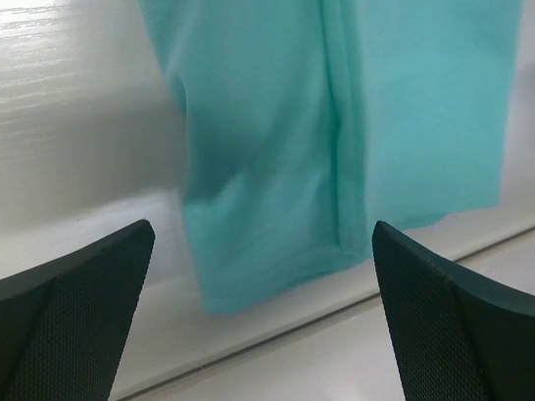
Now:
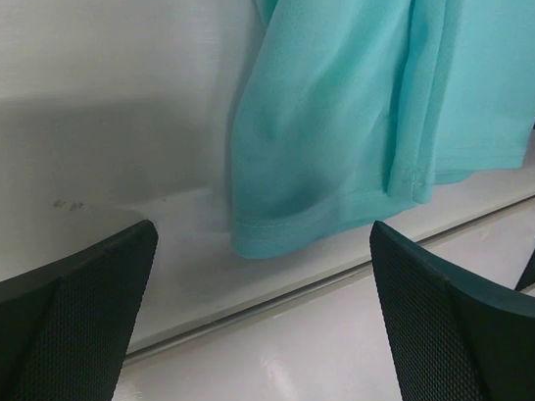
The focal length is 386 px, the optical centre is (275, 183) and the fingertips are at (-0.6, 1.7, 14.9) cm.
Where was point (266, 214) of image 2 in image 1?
[227, 275]
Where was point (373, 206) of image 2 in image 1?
[330, 259]
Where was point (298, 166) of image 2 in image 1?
[249, 232]
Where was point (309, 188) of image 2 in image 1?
[264, 249]
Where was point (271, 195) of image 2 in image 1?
[229, 259]
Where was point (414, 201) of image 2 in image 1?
[361, 255]
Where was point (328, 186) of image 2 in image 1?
[283, 246]
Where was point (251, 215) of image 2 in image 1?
[213, 277]
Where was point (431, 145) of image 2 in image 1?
[364, 207]
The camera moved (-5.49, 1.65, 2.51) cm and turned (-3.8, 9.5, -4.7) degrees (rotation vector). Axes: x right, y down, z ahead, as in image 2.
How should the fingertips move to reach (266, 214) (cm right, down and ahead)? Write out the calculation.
Match in image 1: (227, 275)
Lens distortion: small
Corrected for the turn = (227, 275) rotated by (3.8, -9.5, 4.7) degrees = (155, 244)
Disparity in x = 155 - 266 = -111 px
Pixels from centre = 155 - 275 = -120 px
Depth = (focal length * move right - pixels from centre * move ahead) / disparity = (386 * (-5.49) - (-120) * 2.51) / (-111) = (-2119.14 - (-301.2)) / (-111) = -1817.94 / (-111) = 16.4 cm
Right of the camera = (x - centre x) * depth / focal length = (266 - 275) * 16.4 / 386 = -0.4 cm
Down from the camera = (y - centre y) * depth / focal length = (214 - 183) * 16.4 / 386 = 1.3 cm
From the fingertips = (right, down, depth) - fingertips = (-0.4, 1.3, 16.4) - (-0.6, 1.7, 14.9) = (0.2, -0.4, 1.5) cm
If I closed now, would that point be between the fingertips? maybe
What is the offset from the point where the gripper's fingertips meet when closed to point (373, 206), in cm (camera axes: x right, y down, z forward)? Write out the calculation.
Match in image 1: (330, 259)
Lens distortion: small
Corrected for the turn = (330, 259) rotated by (3.8, -9.5, 4.7) degrees = (260, 234)
Disparity in x = 260 - 373 = -113 px
Pixels from centre = 260 - 275 = -15 px
Depth = (focal length * move right - pixels from centre * move ahead) / disparity = (386 * (-5.49) - (-15) * 2.51) / (-113) = (-2119.14 - (-37.65)) / (-113) = -2081.49 / (-113) = 18.4 cm
Right of the camera = (x - centre x) * depth / focal length = (373 - 275) * 18.4 / 386 = 4.7 cm
Down from the camera = (y - centre y) * depth / focal length = (206 - 183) * 18.4 / 386 = 1.1 cm
From the fingertips = (right, down, depth) - fingertips = (4.7, 1.1, 18.4) - (-0.6, 1.7, 14.9) = (5.3, -0.6, 3.5) cm
If I closed now, would that point be between the fingertips? no
